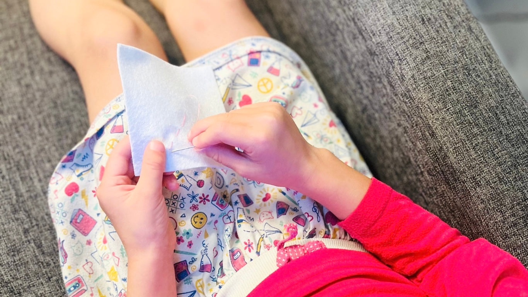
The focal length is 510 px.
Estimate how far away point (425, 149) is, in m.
0.51
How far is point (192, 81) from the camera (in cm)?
50.0
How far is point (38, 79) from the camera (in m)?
0.60
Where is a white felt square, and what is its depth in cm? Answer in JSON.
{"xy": [166, 105], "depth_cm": 45.2}
